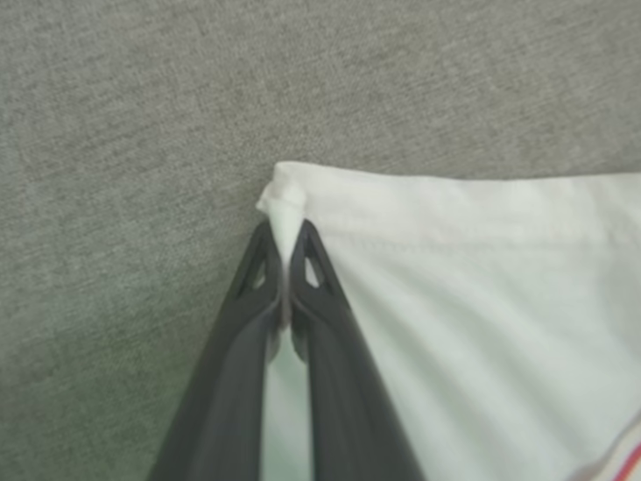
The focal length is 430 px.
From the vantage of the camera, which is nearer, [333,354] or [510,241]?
[333,354]

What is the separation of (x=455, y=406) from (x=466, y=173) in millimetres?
57

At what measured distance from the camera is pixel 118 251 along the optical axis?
9.5cm

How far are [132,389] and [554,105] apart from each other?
0.418ft

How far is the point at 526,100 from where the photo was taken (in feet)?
0.378

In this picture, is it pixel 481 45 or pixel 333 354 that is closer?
pixel 333 354

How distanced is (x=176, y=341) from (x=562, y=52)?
12.4 cm

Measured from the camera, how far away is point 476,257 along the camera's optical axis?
113 millimetres

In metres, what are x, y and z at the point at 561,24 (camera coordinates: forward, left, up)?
(0.117, -0.065, 0.058)

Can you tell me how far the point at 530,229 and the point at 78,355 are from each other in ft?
0.375

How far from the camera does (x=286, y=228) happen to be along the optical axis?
0.316ft

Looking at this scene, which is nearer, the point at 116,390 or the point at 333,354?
the point at 333,354

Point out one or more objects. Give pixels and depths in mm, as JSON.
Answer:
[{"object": "sleeve", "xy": [540, 296], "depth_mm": 116}]

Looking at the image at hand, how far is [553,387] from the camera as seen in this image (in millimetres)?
116

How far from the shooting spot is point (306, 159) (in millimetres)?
104

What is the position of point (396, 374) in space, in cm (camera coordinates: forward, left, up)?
(10.9, -1.8, -3.2)

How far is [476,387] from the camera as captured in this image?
112 millimetres

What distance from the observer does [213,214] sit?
0.099m
